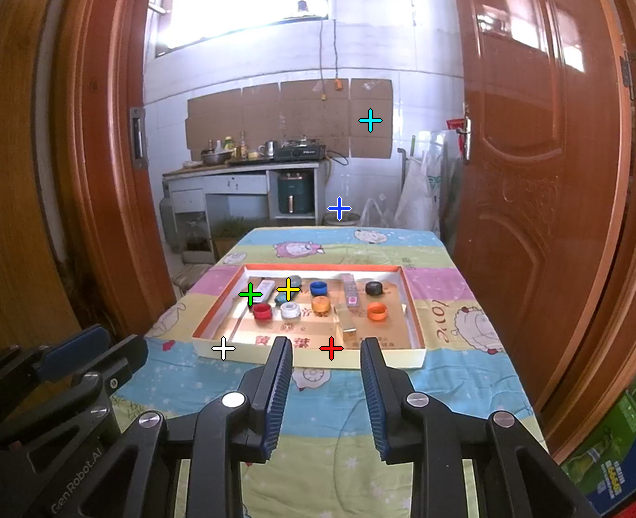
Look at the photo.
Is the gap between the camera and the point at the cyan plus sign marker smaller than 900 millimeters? Nope
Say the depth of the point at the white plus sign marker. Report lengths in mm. 337
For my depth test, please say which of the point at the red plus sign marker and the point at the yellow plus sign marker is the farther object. point at the yellow plus sign marker
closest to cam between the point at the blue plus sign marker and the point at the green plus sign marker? point at the green plus sign marker
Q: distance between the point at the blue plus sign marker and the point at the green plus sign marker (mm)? 1867
